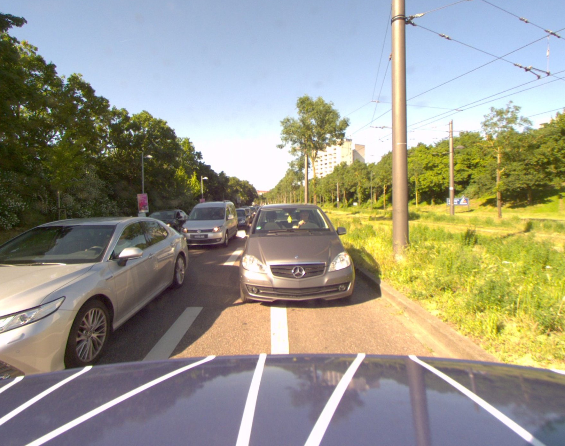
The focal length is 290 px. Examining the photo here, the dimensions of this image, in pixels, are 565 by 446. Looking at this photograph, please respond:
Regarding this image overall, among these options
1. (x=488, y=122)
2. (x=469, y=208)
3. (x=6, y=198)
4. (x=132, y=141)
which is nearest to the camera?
(x=6, y=198)

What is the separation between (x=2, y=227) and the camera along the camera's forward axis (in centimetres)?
1383

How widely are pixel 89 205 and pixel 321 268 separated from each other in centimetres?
2371

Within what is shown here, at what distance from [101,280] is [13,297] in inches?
30.4

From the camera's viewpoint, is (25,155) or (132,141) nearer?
(25,155)

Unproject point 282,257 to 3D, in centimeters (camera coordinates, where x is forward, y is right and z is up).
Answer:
(441, -3, -50)

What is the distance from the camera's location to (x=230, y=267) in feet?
26.4

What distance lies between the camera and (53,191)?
19.4m

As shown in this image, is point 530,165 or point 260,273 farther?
point 530,165

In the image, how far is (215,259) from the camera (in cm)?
935

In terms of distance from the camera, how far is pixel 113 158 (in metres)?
31.3

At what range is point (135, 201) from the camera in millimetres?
27770

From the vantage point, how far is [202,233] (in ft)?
34.0

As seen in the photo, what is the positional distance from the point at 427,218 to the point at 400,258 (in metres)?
18.0

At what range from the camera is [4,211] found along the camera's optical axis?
14003mm

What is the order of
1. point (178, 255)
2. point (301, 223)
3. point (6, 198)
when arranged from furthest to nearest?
point (6, 198) > point (301, 223) > point (178, 255)

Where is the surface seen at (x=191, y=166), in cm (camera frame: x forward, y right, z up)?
(5322, -1735, 1065)

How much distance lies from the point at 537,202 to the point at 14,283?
155ft

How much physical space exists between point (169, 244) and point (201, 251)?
5.61 m

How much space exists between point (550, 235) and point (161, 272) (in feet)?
55.2

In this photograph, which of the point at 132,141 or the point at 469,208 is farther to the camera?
the point at 469,208

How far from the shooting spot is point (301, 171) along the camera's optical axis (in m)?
30.6

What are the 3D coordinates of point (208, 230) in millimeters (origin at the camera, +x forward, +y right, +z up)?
(10507, -2738, -262)
